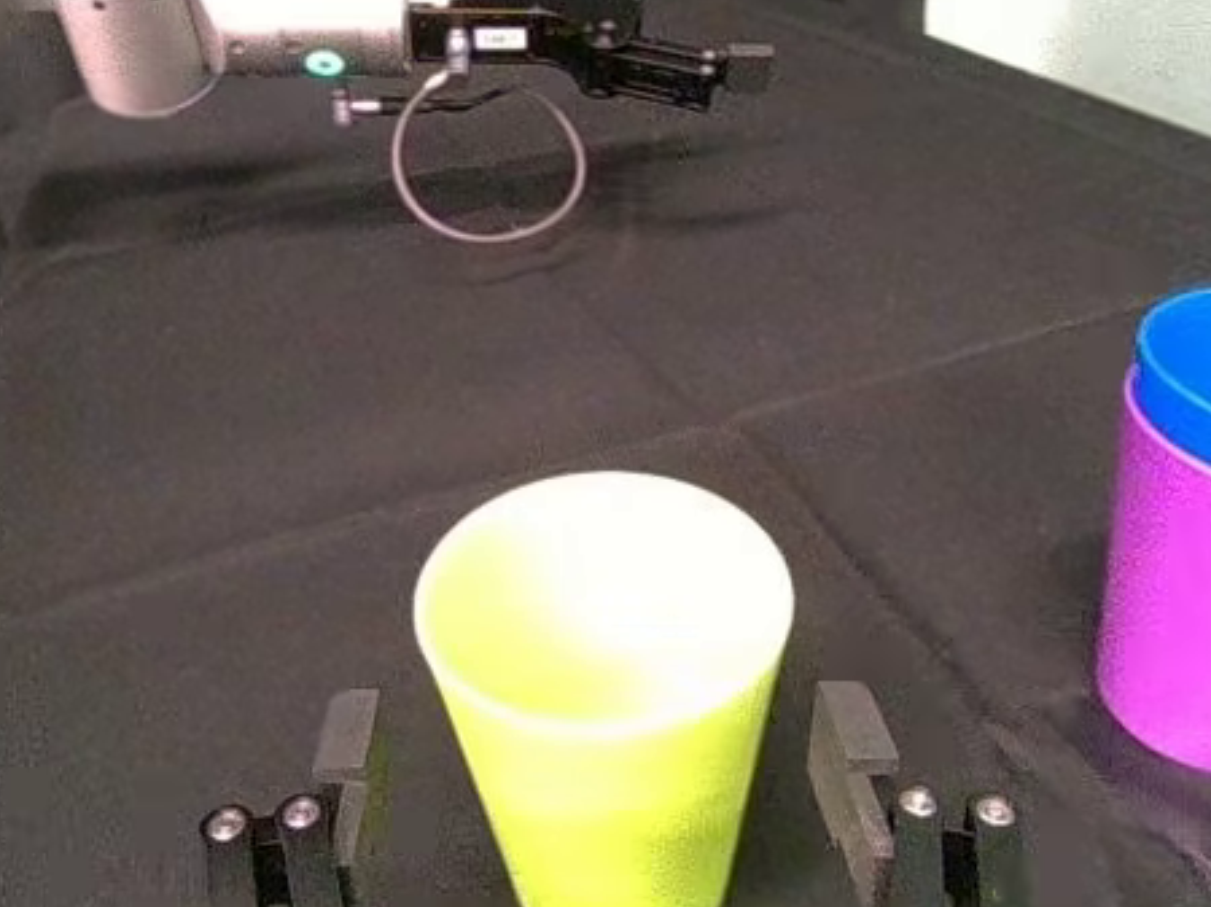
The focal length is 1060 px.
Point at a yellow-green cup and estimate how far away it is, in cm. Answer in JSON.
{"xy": [604, 614], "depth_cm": 21.1}
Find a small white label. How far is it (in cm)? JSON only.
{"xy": [507, 36], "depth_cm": 43.5}
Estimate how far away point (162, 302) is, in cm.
47.5
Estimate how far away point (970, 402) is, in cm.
36.0
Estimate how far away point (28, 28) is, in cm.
79.3
